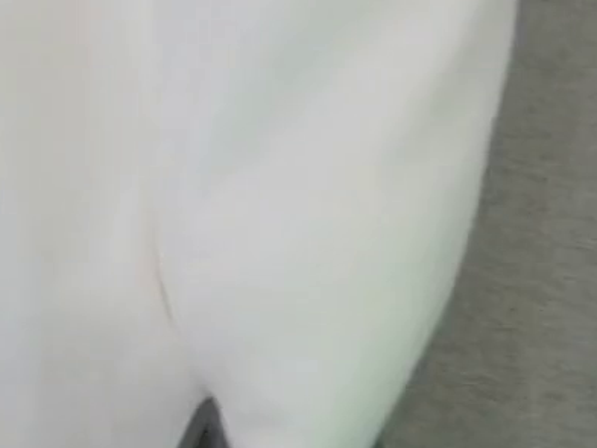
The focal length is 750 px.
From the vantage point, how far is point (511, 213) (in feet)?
0.498

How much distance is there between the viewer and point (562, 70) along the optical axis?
16.0 cm

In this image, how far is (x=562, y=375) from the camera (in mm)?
146

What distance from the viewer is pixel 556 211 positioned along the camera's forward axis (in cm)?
15.3
